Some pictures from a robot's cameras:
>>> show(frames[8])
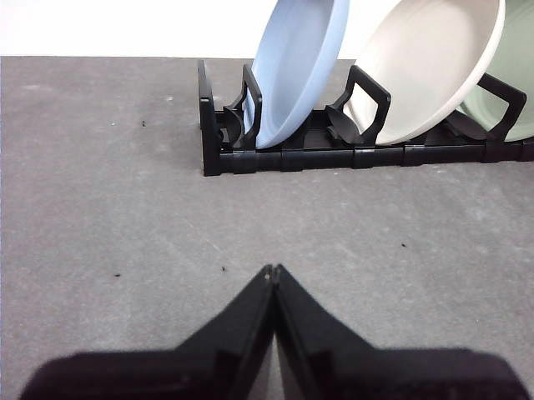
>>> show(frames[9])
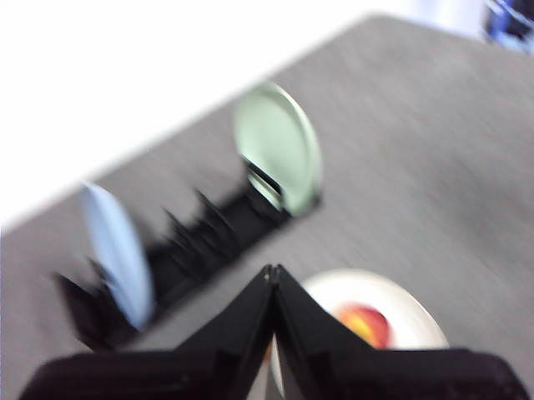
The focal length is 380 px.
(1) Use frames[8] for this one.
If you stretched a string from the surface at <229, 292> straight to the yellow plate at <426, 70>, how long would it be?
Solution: 325 mm
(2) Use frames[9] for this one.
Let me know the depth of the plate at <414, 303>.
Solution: 503 mm
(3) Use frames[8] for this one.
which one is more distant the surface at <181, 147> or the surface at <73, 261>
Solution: the surface at <181, 147>
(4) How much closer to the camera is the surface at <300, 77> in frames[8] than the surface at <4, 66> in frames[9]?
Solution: 247 mm
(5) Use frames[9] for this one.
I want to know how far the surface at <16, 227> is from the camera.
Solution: 746 mm
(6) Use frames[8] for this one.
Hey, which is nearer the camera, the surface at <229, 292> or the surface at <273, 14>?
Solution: the surface at <229, 292>
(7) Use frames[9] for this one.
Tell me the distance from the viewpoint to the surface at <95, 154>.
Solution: 804 mm
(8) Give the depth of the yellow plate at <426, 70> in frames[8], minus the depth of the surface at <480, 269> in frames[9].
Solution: -106 mm
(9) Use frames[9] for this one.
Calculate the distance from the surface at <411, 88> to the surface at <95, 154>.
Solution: 691 mm
